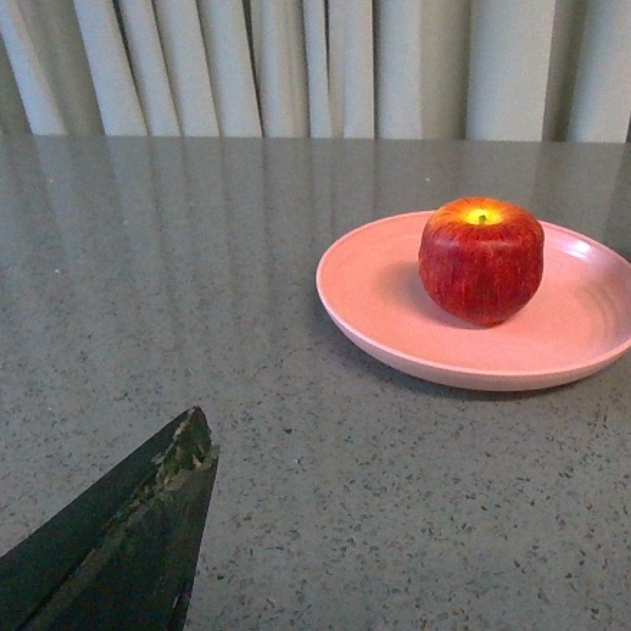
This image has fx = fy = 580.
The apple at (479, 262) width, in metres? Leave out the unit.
0.069

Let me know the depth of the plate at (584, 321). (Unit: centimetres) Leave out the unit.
34.0

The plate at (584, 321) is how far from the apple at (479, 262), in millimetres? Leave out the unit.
84

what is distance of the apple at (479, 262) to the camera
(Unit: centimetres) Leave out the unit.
30.3

